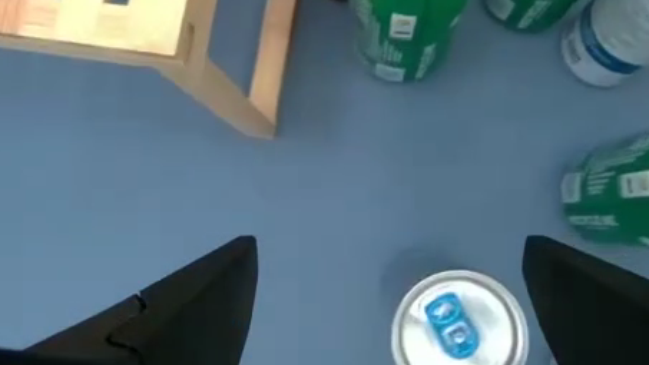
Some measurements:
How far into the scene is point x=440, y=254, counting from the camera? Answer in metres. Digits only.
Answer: 0.310
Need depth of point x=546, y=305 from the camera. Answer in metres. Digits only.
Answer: 0.094
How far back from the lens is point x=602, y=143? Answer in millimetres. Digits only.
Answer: 312
